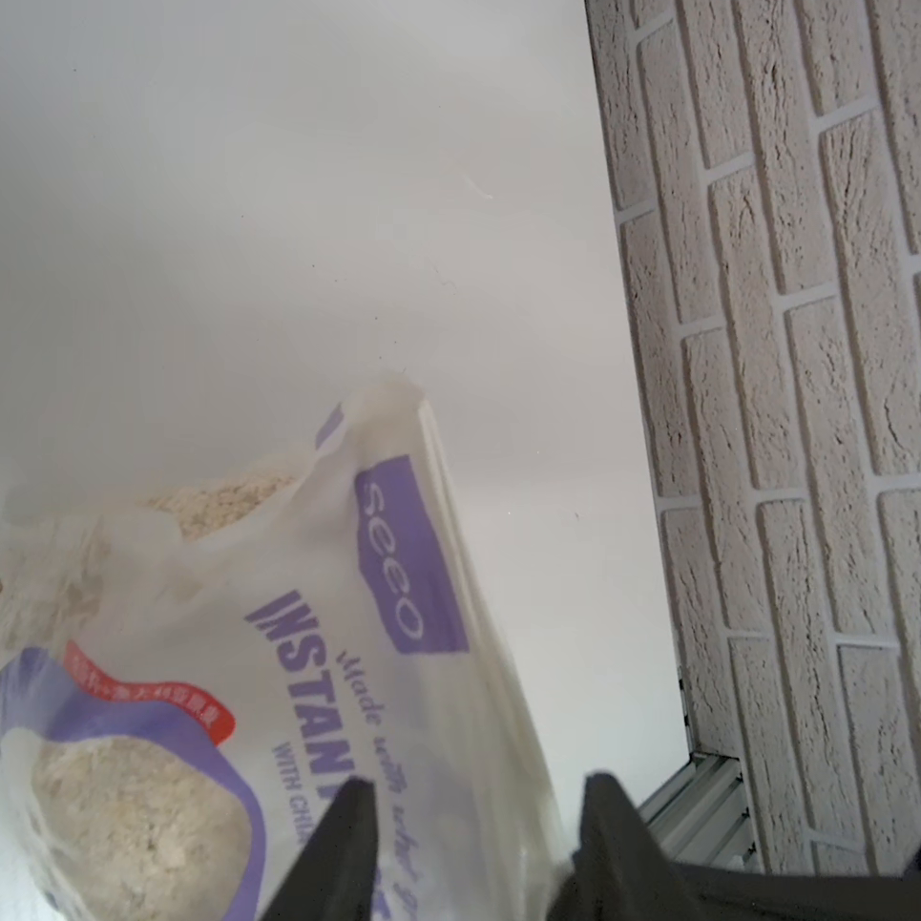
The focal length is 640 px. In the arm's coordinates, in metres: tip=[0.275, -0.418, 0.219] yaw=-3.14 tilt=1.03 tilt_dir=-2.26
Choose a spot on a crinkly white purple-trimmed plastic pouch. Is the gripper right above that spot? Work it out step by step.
Crinkly white purple-trimmed plastic pouch: pixel (300, 687)
Going straight down, the gripper lands at: (318, 746)
Offset right in the image ≈ -0.003 m
Offset up in the image ≈ 0.010 m
Image right, in the arm's axes = (cos(yaw), sin(yaw)) = (cos(-3.14), sin(-3.14)) = (-1.000, -0.002)
Image up, in the arm's axes = (-sin(yaw), cos(yaw)) = (0.002, -1.000)
Move = offset right × image right + offset up × image up = -0.003 × (-1.000, -0.002) + 0.010 × (0.002, -1.000) = (0.003, -0.010) m
New position = tip + move = (0.275, -0.418) + (0.003, -0.010) = (0.278, -0.428) m
Distance to move = √(0.003² + (-0.010)²) = 0.010 m
Lined up (within 0.02 m)? 0.010 < 0.02, so yes
